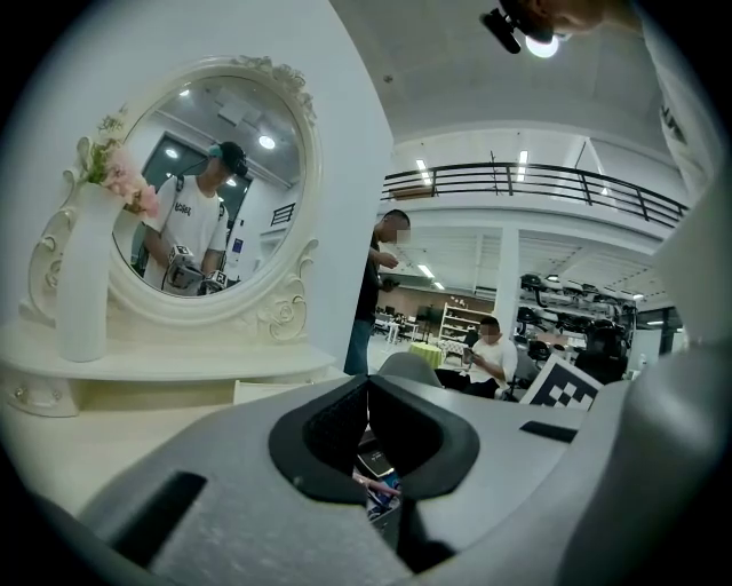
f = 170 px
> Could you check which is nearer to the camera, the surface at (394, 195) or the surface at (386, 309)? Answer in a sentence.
The closer one is the surface at (394, 195).
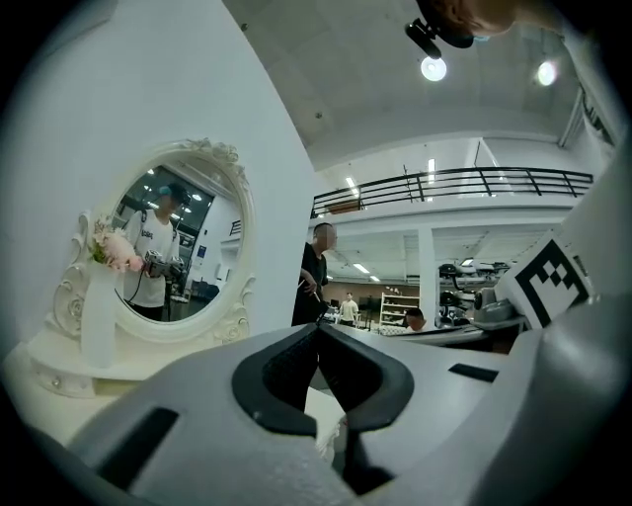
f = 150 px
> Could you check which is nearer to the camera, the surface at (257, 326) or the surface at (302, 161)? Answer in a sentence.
The closer one is the surface at (257, 326).
